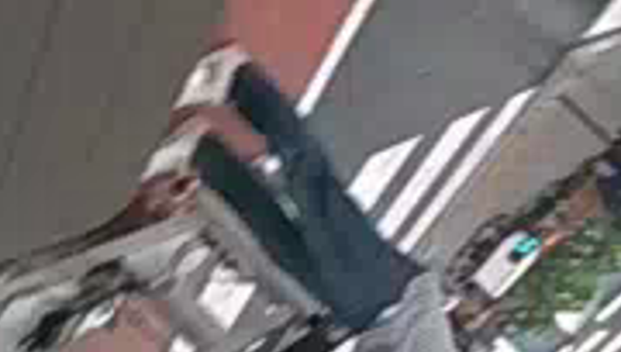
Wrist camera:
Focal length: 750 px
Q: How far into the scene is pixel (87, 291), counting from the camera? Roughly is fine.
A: 91 in
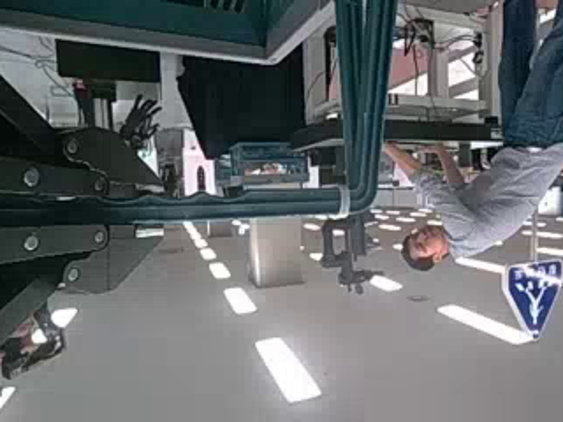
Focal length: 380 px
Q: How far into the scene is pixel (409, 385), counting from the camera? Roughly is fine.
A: 120 in
